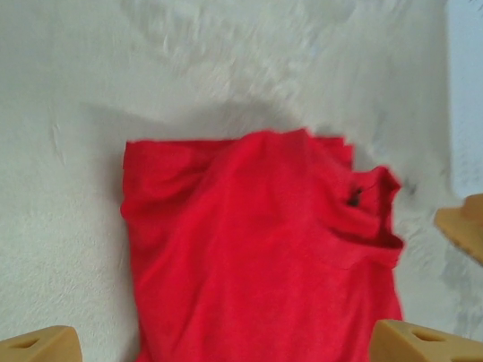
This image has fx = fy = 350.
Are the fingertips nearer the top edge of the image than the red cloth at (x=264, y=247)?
no
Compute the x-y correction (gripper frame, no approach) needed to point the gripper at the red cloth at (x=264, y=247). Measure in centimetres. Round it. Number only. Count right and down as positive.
(2, 3)
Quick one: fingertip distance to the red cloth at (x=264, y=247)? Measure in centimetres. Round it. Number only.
11
